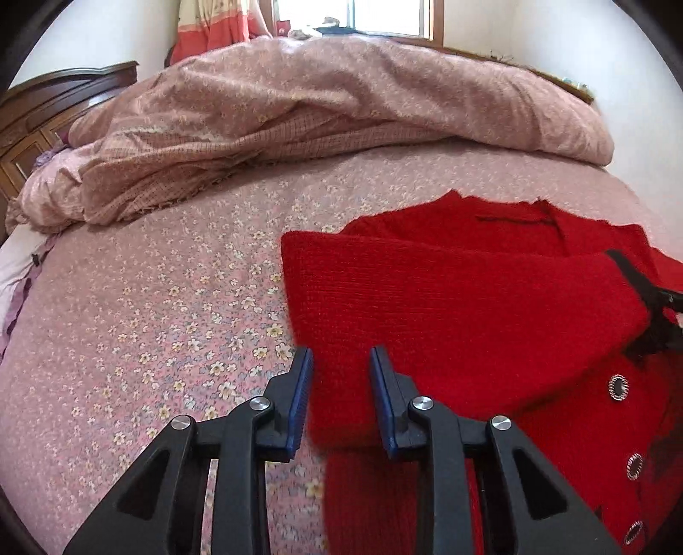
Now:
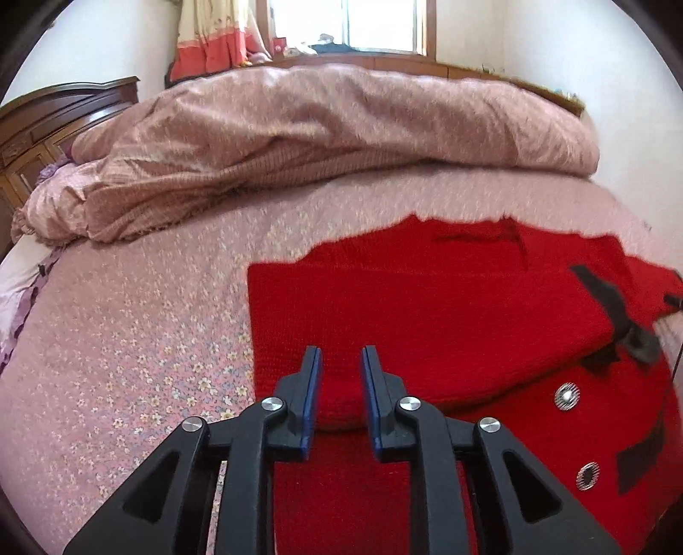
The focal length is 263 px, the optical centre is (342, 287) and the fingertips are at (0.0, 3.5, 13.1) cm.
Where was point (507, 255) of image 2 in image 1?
[545, 239]
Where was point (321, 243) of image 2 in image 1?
[358, 218]
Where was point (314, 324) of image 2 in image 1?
[356, 311]
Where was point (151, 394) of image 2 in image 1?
[159, 403]
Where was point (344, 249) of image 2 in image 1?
[386, 224]
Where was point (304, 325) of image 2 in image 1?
[347, 312]
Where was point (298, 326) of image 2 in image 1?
[341, 313]
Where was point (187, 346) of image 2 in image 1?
[201, 341]
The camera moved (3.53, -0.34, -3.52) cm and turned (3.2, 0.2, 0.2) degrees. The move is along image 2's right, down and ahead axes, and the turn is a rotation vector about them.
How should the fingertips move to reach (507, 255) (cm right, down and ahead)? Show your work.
Match in image 1: (545, 239)
Lens distortion: too large to triangulate
Depth by eye ≈ 25.4 cm
Right of the camera ≈ 18.7 cm
Down from the camera ≈ -3.5 cm
Offset = (right, down, depth) − fingertips = (18.7, -3.5, 25.4) − (0.0, 3.5, 13.1) = (18.7, -7.0, 12.3) cm
Between the fingers? no
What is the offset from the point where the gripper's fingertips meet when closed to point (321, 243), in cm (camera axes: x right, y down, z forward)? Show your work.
Match in image 1: (358, 218)
Lens distortion: small
Corrected for the turn = (358, 218) rotated by (-3.2, -0.2, -0.2) degrees = (357, 233)
Shift in x = 357 − 321 = 36 px
Pixels from centre = 357 − 342 = 15 px
Depth = (focal length × move right − pixels from centre × move ahead) ÷ shift = (263 × 3.53 − 15 × (-3.52)) ÷ 36 = (928.39 − (-52.8)) ÷ 36 = 981.19 ÷ 36 = 27.3 cm
Right of the camera = (x − centre x) × depth ÷ focal length = (321 − 342) × 27.3 ÷ 263 = -2.2 cm
Down from the camera = (y − centre y) × depth ÷ focal length = (243 − 287) × 27.3 ÷ 263 = -4.6 cm
Offset = (right, down, depth) − fingertips = (-2.2, -4.6, 27.3) − (0.0, 3.5, 13.1) = (-2.2, -8.1, 14.2) cm
Between the fingers? no
